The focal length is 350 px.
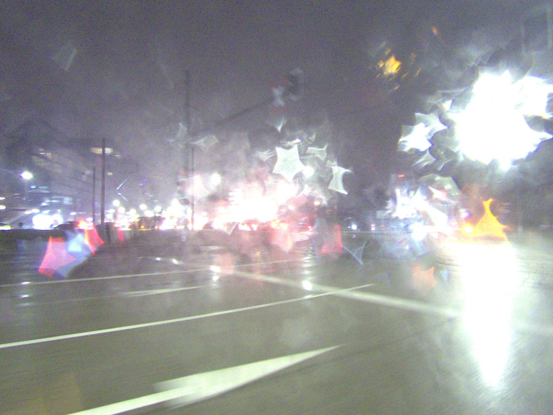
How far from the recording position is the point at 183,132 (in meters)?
17.4

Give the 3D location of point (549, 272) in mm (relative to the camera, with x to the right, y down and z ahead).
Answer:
(7474, 1711, 9954)

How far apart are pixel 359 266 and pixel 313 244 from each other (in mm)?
7155

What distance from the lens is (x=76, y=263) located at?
9953 millimetres

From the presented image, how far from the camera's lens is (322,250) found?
15.1 meters

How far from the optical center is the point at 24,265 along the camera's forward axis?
30.6 feet

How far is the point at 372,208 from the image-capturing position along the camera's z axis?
47.3 metres

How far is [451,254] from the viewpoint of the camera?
1410cm

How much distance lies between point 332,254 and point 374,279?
4801 mm

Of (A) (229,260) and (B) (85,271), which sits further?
(A) (229,260)

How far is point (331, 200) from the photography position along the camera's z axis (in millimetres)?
52994

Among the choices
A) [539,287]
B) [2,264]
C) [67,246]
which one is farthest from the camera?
[67,246]

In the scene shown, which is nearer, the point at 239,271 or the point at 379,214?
the point at 239,271

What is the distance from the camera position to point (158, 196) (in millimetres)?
17004

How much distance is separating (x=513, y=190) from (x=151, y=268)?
51.5 m

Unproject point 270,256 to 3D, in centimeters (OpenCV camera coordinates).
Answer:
(-23, 166, 1209)

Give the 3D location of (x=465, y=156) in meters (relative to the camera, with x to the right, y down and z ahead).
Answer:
(19.15, -4.97, 36.41)

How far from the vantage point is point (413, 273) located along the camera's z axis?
30.6ft

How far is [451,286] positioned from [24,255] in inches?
496

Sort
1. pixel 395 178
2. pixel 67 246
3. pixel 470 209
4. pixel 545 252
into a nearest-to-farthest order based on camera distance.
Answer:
1. pixel 67 246
2. pixel 545 252
3. pixel 470 209
4. pixel 395 178

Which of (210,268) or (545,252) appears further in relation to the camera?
(545,252)

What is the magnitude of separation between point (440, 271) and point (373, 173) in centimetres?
3885

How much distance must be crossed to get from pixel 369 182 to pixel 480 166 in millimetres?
13900
